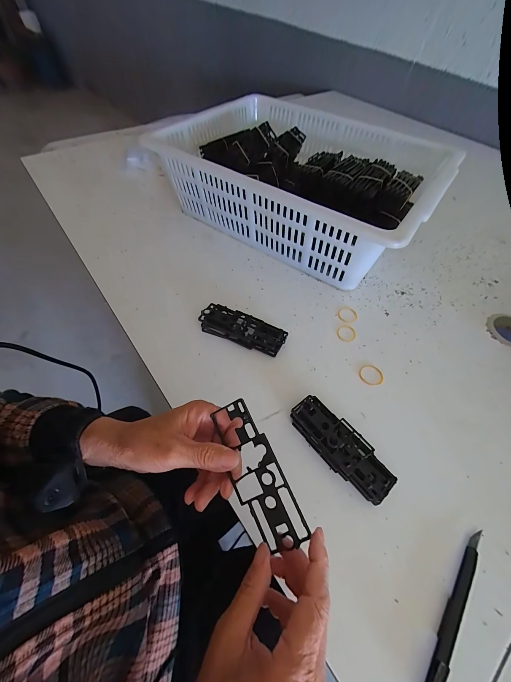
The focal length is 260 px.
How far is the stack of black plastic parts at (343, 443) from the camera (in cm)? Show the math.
Edge pixels: (297, 404), (388, 495)
Actual span ≈ 14.8 cm
Apparent span = √((388 − 297)² + (495 − 404)²) = 129 px
Distance from the camera = focal length × actual span / apparent span = 260 × 14.8 / 129 = 29.8 cm
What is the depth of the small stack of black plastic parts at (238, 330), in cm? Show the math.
Edge pixels: (200, 313), (282, 345)
Actual span ≈ 13.2 cm
Apparent span = √((282 − 200)² + (345 − 313)²) = 88 px
Distance from the camera = focal length × actual span / apparent span = 260 × 13.2 / 88 = 39.0 cm
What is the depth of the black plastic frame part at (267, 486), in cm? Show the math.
Edge pixels: (220, 408), (286, 549)
Actual span ≈ 13.2 cm
Apparent span = √((286 − 220)² + (549 − 408)²) = 156 px
Distance from the camera = focal length × actual span / apparent span = 260 × 13.2 / 156 = 22.0 cm
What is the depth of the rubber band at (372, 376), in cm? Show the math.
Edge pixels: (358, 375), (383, 375)
Actual span ≈ 3.5 cm
Apparent span = 383 − 358 = 25 px
Distance from the camera = focal length × actual span / apparent span = 260 × 3.5 / 25 = 36.4 cm
